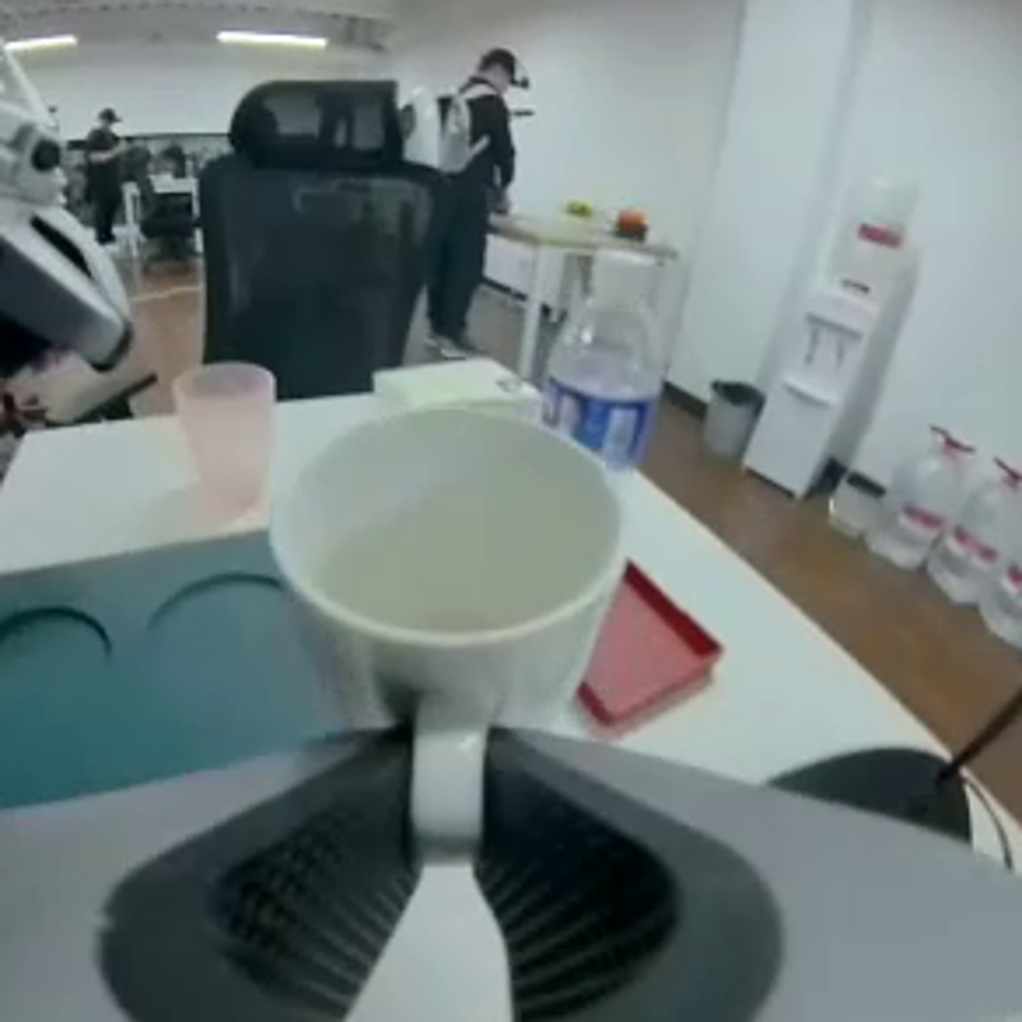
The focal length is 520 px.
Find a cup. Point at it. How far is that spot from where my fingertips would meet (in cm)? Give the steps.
Where the fingertips would meet: pixel (423, 717), depth ≈ 10.7 cm
Cup: pixel (222, 400), depth ≈ 41.5 cm
Forward = object depth − fingertip depth = 41.5 − 10.7 = 30.8 cm
Right of the fingertips ≈ -18.7 cm
Down from the fingertips ≈ -11.0 cm
Total distance = √(forward² + right² + down²) = √(30.8² + (-18.7)² + (-11.0)²) = 37.7 cm
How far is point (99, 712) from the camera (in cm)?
18.5
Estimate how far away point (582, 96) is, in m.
2.919
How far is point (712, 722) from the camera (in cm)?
28.8
